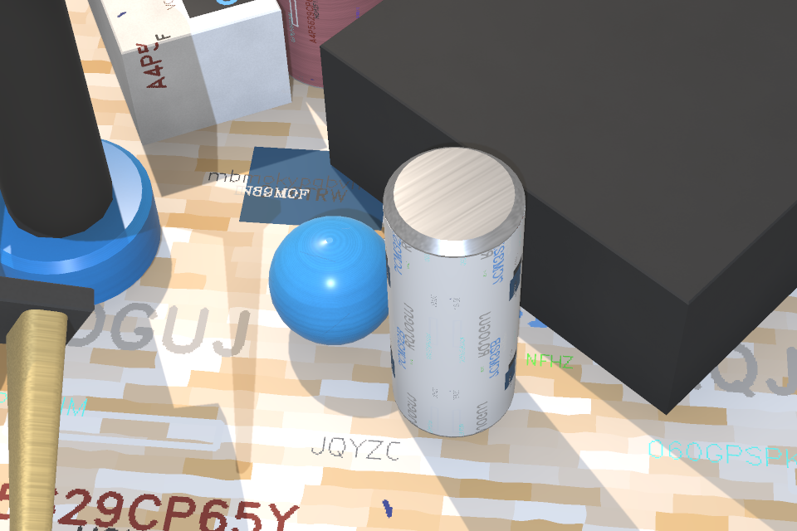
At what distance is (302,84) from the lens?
2.666ft

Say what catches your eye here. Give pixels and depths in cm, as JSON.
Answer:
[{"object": "ball", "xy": [330, 280], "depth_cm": 67.2}]

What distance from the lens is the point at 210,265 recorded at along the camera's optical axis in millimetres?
743

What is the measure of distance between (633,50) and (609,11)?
2.6 cm

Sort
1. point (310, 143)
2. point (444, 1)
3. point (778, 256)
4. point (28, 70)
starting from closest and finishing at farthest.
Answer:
point (28, 70) < point (778, 256) < point (444, 1) < point (310, 143)

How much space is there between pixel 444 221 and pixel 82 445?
206 mm

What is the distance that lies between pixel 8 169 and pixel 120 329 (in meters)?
0.092

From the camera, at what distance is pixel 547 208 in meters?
0.656

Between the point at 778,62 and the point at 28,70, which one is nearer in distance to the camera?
the point at 28,70

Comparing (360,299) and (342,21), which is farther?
(342,21)

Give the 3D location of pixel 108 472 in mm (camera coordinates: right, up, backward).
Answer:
(-123, -88, -677)

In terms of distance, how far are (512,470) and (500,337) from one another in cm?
7.2

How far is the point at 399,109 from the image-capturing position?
69.6cm

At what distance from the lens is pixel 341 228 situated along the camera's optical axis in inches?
26.91

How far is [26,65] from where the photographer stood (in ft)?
2.060

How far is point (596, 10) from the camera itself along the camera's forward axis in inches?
28.43

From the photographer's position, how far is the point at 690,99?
2.255 feet

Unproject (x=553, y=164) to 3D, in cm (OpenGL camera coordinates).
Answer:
(6.5, 4.2, -66.7)
